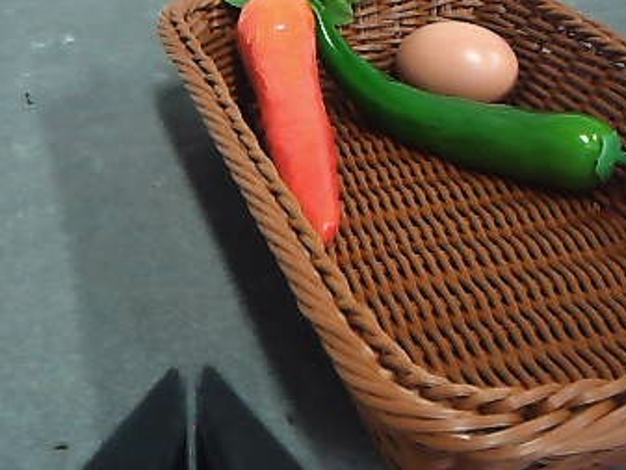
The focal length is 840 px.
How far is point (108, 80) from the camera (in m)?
0.51
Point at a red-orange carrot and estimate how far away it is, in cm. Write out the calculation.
Pixel: (292, 104)
Opposite edges: (260, 122), (326, 111)
Size in pixels = sqrt((326 - 260)**2 + (122 - 111)**2) = 67 px
True size ~ 2.9 cm
Depth = focal length * true size / size in pixels = 840 * 2.9 / 67 = 36.4 cm
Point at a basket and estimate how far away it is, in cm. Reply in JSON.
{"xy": [550, 300], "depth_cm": 31.5}
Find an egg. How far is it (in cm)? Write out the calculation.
Pixel: (457, 58)
Opposite edges: (398, 48), (516, 69)
Size in pixels = sqrt((516 - 398)**2 + (69 - 48)**2) = 120 px
True size ~ 5.9 cm
Depth = focal length * true size / size in pixels = 840 * 5.9 / 120 = 41.3 cm
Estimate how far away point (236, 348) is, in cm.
31.0
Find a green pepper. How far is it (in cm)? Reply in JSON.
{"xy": [476, 129], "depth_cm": 37.2}
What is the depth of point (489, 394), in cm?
19.9
